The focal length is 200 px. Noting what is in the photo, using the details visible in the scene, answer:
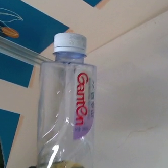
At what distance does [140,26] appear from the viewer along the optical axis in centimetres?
54.4

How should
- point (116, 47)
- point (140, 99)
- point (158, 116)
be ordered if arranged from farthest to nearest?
point (116, 47) > point (140, 99) > point (158, 116)

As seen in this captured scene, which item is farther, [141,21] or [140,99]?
[141,21]

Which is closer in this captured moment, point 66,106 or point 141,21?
point 66,106

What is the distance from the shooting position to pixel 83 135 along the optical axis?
191 millimetres

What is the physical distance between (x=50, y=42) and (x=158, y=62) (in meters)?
0.42

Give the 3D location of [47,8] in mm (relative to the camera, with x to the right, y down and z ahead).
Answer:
(-98, -206, 566)

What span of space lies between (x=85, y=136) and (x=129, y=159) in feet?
0.87

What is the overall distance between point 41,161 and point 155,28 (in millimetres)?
426

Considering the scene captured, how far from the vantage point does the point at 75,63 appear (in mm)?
191

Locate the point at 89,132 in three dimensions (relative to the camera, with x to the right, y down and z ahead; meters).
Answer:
(0.006, 0.048, 0.196)

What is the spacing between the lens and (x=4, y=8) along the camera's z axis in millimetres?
607

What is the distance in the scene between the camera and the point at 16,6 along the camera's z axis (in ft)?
1.93

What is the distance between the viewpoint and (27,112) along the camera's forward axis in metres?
0.79

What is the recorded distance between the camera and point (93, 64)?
69.1 centimetres

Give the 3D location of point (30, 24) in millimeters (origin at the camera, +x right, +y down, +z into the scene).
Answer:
(-167, -187, 654)

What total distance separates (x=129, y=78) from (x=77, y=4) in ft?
0.77

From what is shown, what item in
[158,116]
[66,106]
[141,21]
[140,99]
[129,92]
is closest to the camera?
[66,106]

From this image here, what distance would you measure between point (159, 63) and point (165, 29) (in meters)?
0.09

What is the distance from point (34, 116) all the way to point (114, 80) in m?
0.39

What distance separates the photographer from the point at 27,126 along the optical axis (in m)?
0.78

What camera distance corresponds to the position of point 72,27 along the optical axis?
2.055 feet

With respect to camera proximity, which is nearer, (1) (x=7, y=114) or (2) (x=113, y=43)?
(2) (x=113, y=43)
